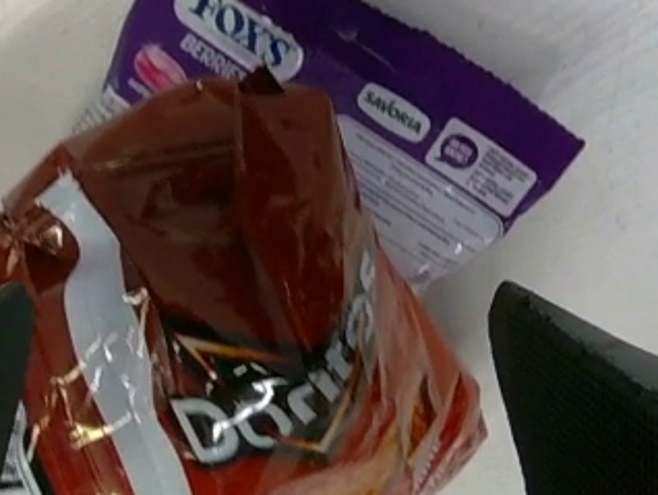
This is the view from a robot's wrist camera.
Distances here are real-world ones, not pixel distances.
the point at x=183, y=197 to the point at x=419, y=148 straight line: 10.1 cm.
larger camera distance the point at x=282, y=189 or the point at x=419, y=148: The point at x=419, y=148.
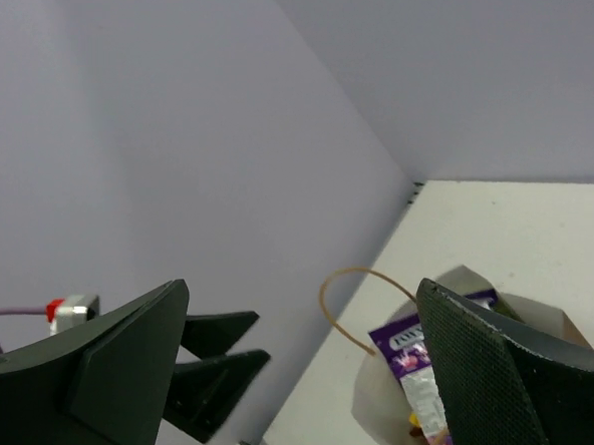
the point at x=488, y=166 to the point at x=477, y=44 straight line: 28.3 cm.
larger camera distance the point at x=449, y=334 or the point at x=303, y=441: The point at x=303, y=441.
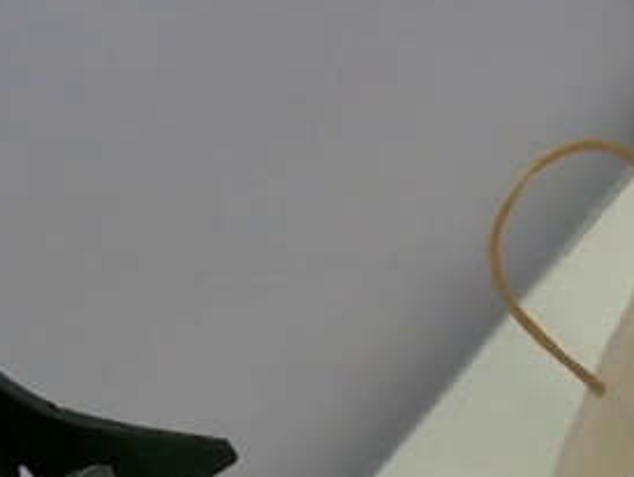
the point at x=376, y=262 to the point at x=463, y=232 straight line: 8.9 cm.
